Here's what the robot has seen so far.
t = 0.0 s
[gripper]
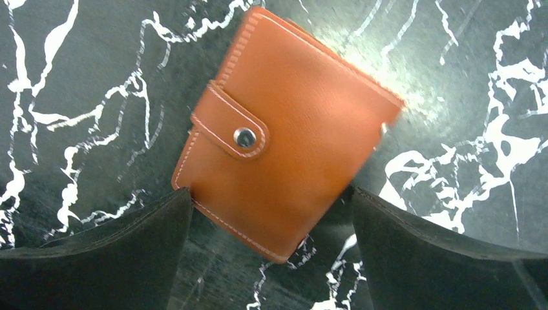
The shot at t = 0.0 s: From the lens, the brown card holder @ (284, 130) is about 126 mm away.
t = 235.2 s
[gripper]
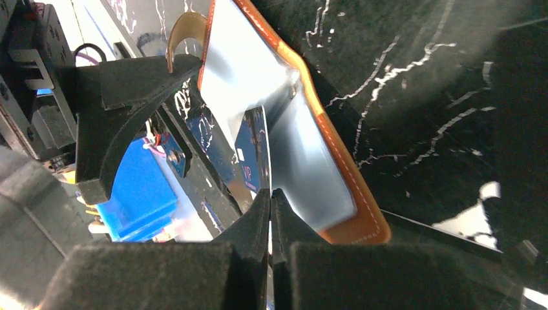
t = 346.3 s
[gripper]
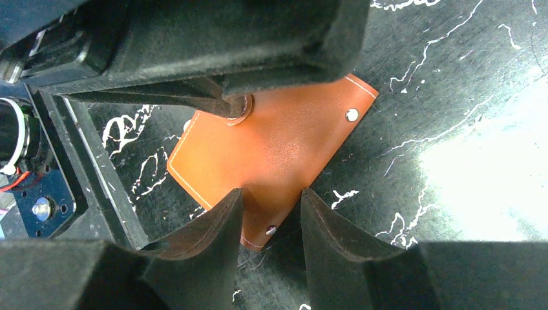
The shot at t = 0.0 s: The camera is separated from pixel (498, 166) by 143 mm.
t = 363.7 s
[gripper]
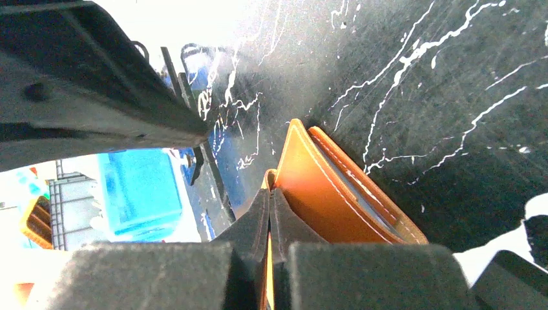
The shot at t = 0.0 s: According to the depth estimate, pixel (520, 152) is 141 mm from the camera.
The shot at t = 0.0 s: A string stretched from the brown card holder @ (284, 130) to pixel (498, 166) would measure 114 mm.
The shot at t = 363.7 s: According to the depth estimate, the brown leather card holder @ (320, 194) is 124 mm from the camera.
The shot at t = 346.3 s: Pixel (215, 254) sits 80 mm from the camera.
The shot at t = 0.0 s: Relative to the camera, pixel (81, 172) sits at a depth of 163 mm.
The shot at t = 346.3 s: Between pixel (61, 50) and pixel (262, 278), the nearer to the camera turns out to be pixel (61, 50).
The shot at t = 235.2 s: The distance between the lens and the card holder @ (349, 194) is 123 mm.
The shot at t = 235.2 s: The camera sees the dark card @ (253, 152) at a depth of 169 mm.
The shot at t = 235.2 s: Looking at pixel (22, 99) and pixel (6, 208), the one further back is pixel (22, 99).
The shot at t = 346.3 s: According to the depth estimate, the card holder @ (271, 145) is 149 mm from the camera.
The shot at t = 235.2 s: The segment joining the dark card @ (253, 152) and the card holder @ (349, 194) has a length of 67 mm.
